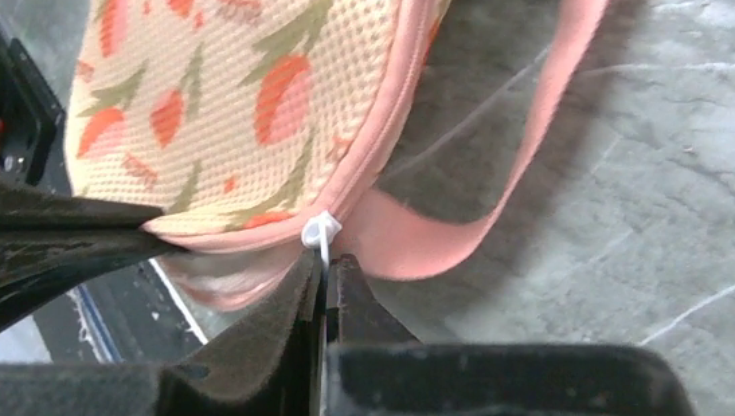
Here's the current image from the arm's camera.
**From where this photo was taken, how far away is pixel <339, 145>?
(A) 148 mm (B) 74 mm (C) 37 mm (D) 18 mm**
(A)

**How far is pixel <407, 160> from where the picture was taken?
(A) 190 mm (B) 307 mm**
(A)

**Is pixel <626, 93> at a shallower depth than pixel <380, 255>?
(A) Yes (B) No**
(A)

